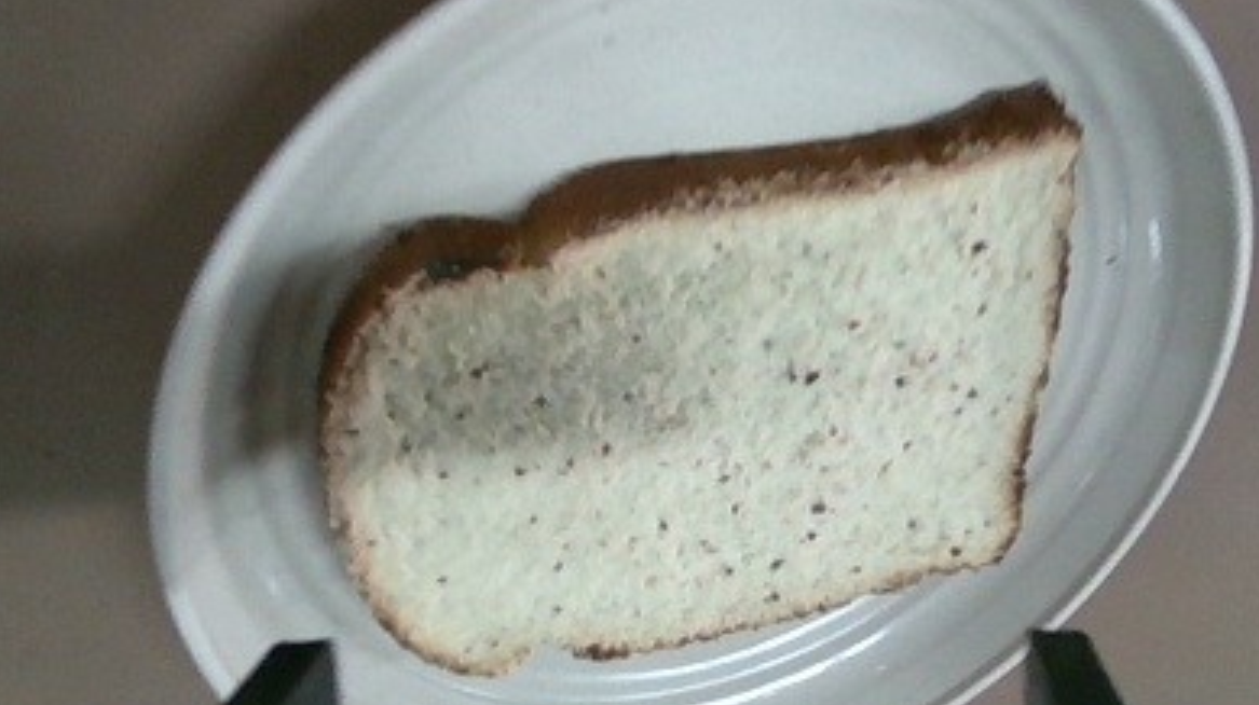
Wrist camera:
From the image, the width of the bread slice at (713,396) is estimated at 0.136 m.
The straight-line distance between the plate at (794,4) and the bread slice at (713,396) is 0.071 m.
